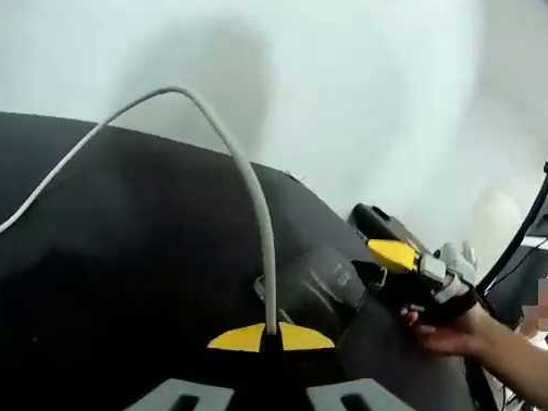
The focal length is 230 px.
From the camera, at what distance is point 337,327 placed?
16.8cm

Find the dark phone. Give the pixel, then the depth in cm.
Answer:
(318,287), 20.1 cm

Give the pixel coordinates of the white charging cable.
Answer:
(244, 167)

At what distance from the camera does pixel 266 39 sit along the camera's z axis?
0.293m

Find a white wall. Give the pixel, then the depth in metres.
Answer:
(352, 59), 0.412 metres

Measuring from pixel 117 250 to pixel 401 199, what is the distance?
1.552 meters

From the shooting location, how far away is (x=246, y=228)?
228 mm

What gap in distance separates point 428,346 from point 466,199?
2.012 m

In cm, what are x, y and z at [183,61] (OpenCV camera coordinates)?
(-11.9, -19.6, 25.0)

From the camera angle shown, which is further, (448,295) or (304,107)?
(304,107)

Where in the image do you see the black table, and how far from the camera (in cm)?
(81, 287), 8.0 cm

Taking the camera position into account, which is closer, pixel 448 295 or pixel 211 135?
pixel 448 295

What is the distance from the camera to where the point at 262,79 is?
34.4 cm

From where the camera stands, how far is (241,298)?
0.479 feet

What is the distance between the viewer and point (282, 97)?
15.35 inches

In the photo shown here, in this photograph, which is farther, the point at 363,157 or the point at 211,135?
the point at 363,157

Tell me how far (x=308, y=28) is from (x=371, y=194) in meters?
0.793

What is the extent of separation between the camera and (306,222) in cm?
33.4

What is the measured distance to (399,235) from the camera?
3.156ft

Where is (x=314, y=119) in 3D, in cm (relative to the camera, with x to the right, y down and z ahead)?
(8.9, -19.0, 47.8)

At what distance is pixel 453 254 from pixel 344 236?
0.640 ft
